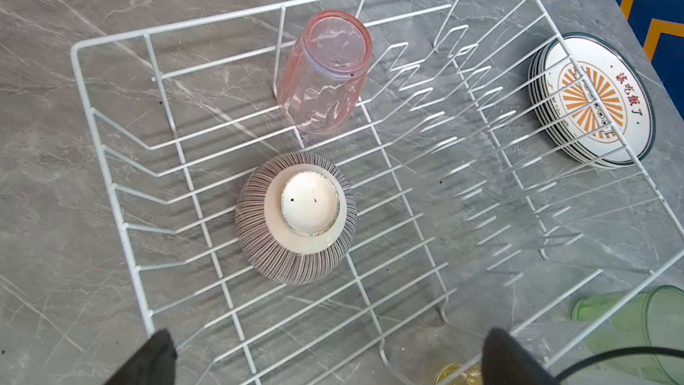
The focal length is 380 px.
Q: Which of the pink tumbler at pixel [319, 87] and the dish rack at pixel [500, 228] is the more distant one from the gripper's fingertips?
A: The dish rack
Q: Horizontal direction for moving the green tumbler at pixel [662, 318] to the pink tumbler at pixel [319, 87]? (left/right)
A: Left
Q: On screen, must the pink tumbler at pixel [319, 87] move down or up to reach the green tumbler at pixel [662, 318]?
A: Down
